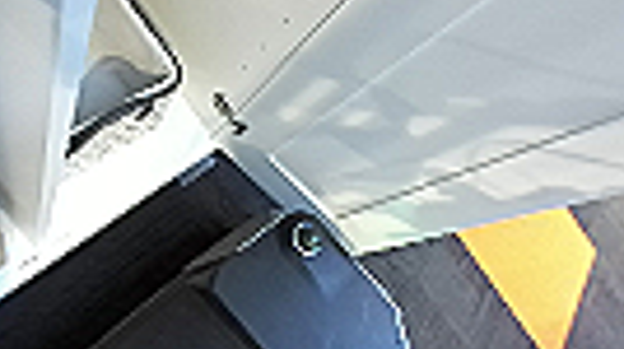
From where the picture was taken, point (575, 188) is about 0.558 m away.
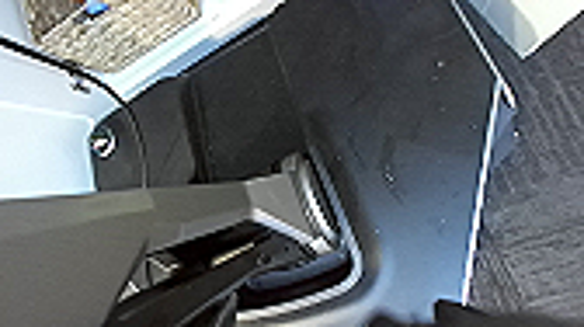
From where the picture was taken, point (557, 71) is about 0.576 m away.
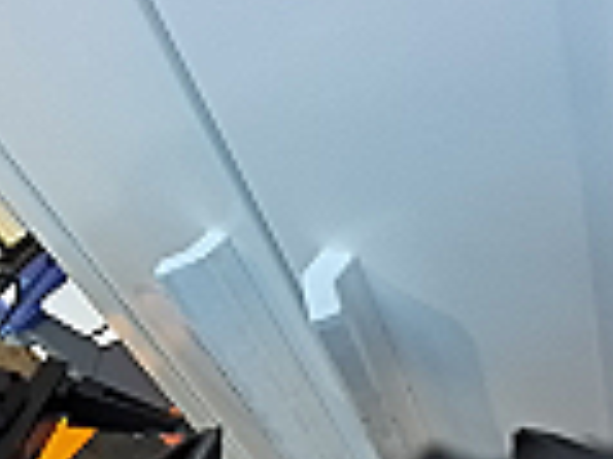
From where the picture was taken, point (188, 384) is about 0.483 m away.
